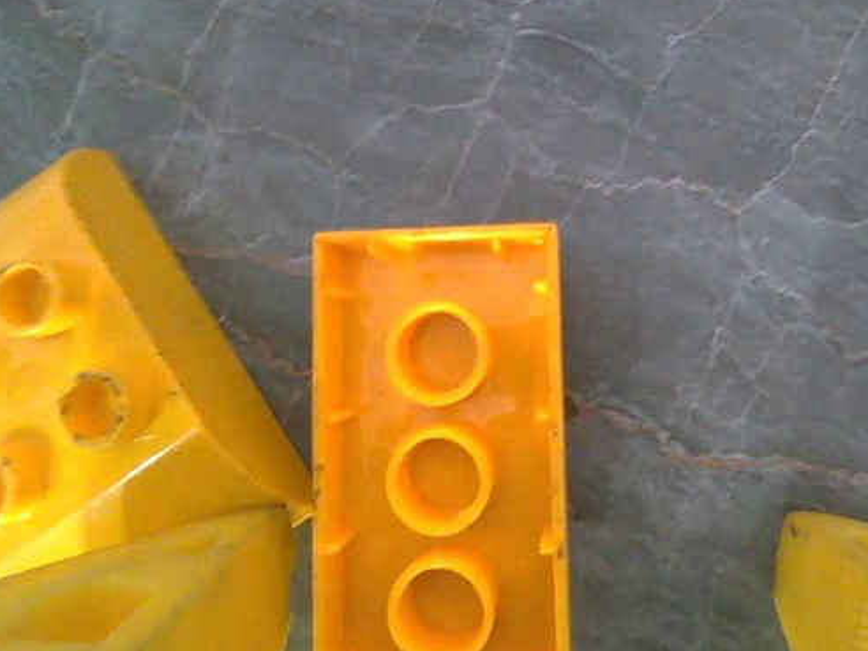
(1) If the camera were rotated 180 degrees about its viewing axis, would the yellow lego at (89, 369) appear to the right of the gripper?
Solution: yes
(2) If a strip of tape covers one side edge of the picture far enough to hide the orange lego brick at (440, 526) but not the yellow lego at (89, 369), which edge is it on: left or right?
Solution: right
